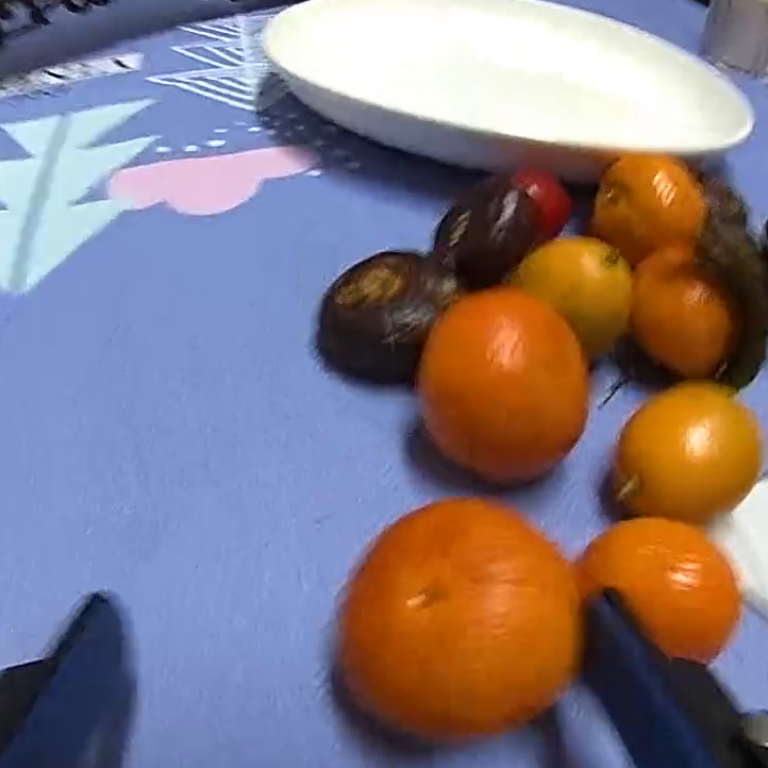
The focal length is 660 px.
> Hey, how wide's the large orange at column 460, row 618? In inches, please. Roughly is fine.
Approximately 2 inches.
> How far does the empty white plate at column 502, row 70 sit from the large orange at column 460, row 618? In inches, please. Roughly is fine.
Roughly 13 inches in a straight line.
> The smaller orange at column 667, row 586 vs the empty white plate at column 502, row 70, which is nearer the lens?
The smaller orange is closest.
